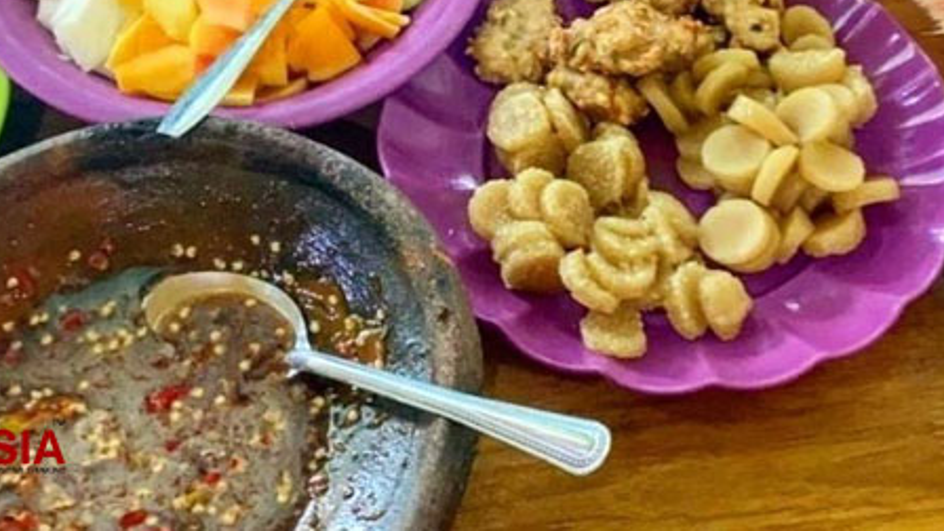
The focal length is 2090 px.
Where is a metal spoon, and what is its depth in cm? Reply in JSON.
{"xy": [418, 395], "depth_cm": 79.1}
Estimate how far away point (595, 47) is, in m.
0.93
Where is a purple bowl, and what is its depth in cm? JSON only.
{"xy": [787, 291], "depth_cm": 89.5}
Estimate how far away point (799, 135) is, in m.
0.91
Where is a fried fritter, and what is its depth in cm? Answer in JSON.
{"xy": [631, 41], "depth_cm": 92.3}
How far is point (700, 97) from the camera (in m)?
0.94
